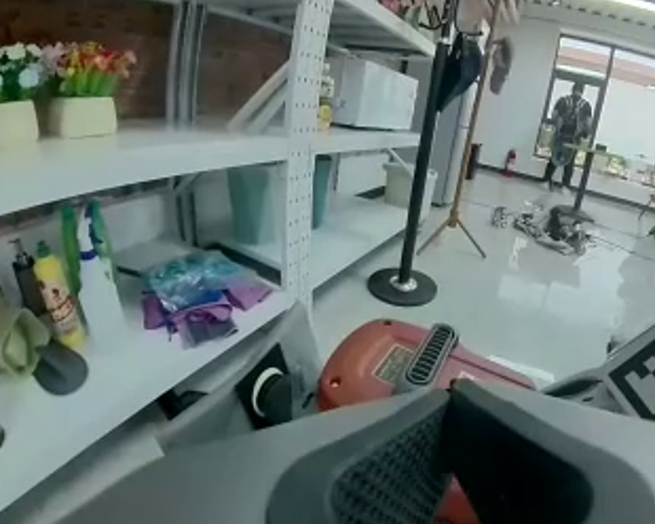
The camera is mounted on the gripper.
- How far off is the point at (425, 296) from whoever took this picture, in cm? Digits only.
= 124.3
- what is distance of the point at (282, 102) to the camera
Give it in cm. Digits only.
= 83.3
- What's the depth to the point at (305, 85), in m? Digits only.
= 0.731
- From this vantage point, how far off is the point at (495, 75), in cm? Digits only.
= 122.2
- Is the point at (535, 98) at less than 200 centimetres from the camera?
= nope
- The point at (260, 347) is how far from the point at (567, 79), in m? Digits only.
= 5.270
